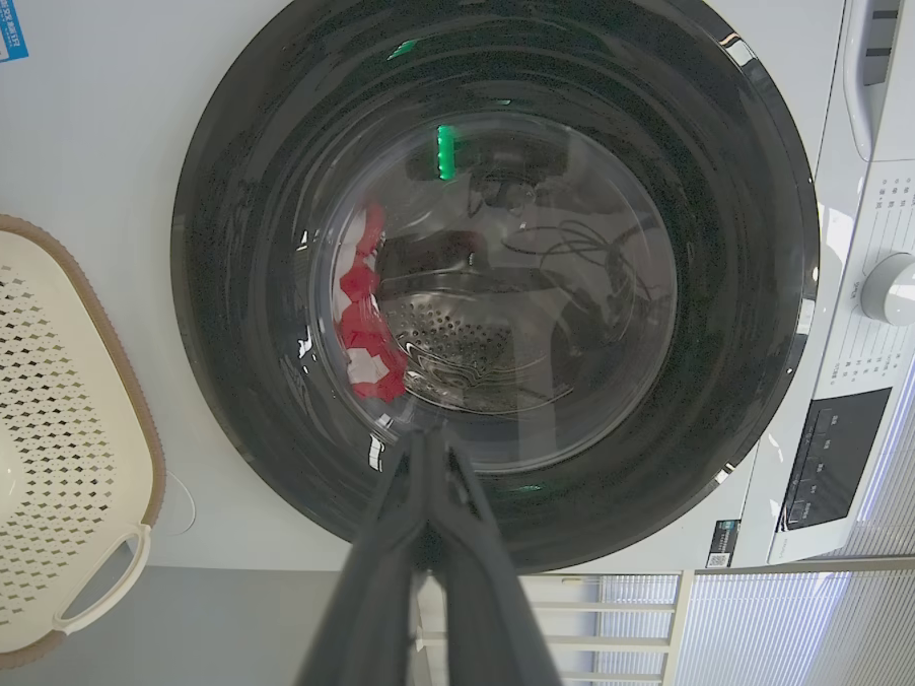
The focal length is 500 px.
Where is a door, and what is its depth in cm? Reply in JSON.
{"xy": [249, 253], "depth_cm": 34.9}
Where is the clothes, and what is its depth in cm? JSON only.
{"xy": [367, 324], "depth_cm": 44.3}
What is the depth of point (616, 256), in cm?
37.8
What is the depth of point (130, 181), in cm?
36.2
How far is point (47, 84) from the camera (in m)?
0.34
